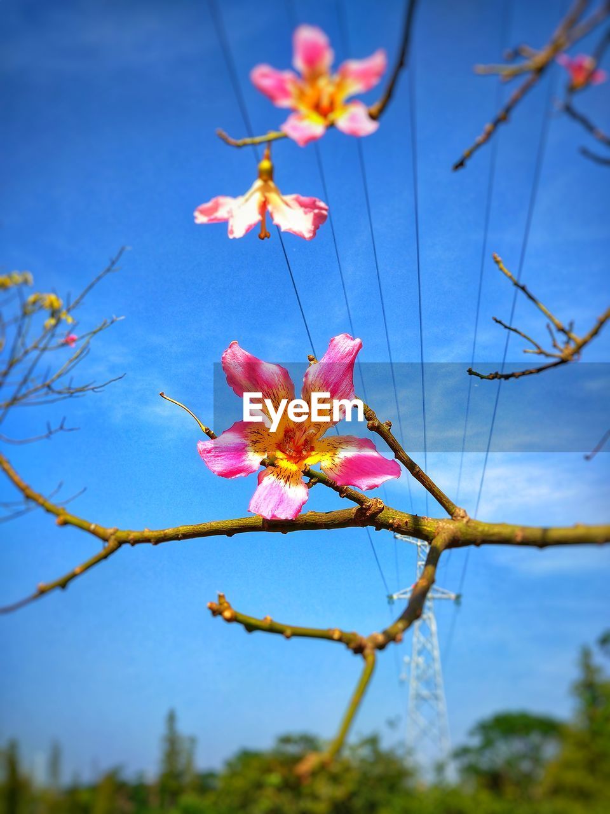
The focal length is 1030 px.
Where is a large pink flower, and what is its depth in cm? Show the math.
Position in the image: (293, 435)
Edge pixels: (229, 346), (359, 488)
Apparent size = √((359 - 229)² + (488 - 346)²) = 193 px
True size ≈ 12.7 cm
Depth = focal length · true size / apparent size = 1030 · 12.7 / 193 = 67.8 cm
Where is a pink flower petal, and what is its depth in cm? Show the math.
Position in the image: (333, 371)
Edge pixels: (325, 426), (351, 337)
Apparent size = √((351 - 325)² + (426 - 337)²) = 93 px
True size ≈ 6.1 cm
Depth = focal length · true size / apparent size = 1030 · 6.1 / 93 = 67.6 cm
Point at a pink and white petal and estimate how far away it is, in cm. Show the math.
Position in the image: (356, 462)
Edge pixels: (316, 448), (398, 477)
Apparent size = √((398 - 316)² + (477 - 448)²) = 87 px
True size ≈ 5.8 cm
Depth = focal length · true size / apparent size = 1030 · 5.8 / 87 = 68.7 cm
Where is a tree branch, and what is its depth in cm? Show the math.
Position in the image: (412, 464)
Edge pixels: (363, 402), (460, 519)
Apparent size = √((460 - 363)² + (519 - 402)²) = 152 px
True size ≈ 10.5 cm
Depth = focal length · true size / apparent size = 1030 · 10.5 / 152 = 71.2 cm
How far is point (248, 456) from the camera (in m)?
0.676
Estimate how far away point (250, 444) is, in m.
0.681
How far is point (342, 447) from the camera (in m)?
0.692
